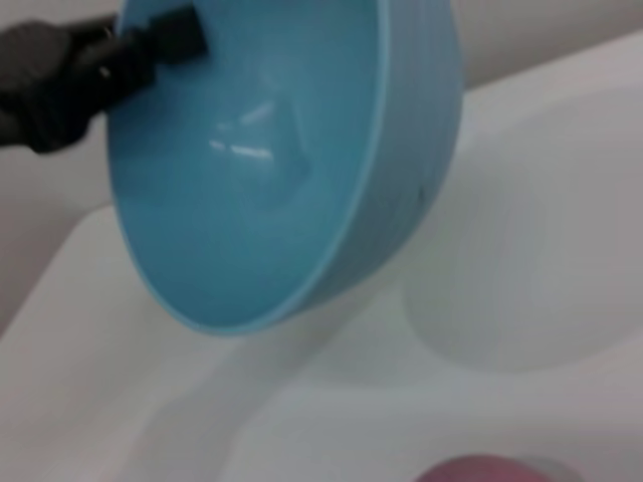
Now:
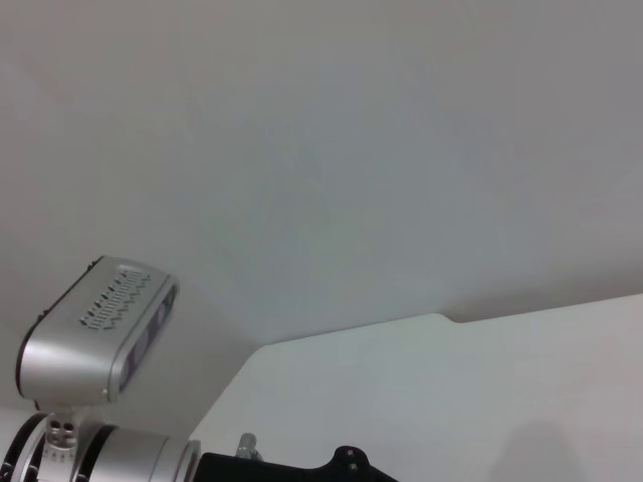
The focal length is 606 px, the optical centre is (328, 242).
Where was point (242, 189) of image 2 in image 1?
out of view
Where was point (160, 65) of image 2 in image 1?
out of view
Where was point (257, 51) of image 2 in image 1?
out of view
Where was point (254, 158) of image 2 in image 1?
out of view
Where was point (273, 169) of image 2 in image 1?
out of view
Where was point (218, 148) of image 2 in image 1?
out of view
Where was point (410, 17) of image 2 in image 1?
out of view
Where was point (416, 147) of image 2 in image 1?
out of view
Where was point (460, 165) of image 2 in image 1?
out of view
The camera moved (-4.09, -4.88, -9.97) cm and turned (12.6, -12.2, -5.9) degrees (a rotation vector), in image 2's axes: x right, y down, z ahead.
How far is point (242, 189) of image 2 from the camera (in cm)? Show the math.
In image 1: out of view, so can't triangulate
Depth: about 66.0 cm
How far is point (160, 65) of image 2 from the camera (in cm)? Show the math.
In image 1: out of view, so can't triangulate
Depth: about 58.1 cm
